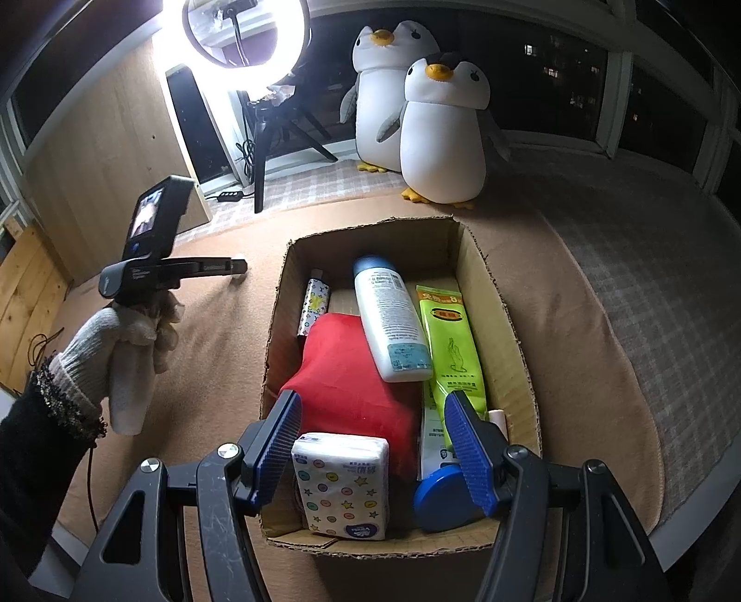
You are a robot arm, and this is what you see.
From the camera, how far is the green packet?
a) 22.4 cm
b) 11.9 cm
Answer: a)
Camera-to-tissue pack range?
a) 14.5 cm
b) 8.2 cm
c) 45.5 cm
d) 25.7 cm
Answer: a)
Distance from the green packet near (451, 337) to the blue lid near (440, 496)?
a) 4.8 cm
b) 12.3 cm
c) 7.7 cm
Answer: b)
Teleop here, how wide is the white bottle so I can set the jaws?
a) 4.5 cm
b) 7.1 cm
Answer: a)
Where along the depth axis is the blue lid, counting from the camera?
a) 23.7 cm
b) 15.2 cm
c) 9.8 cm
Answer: b)
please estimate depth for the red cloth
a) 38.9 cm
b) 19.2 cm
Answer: b)
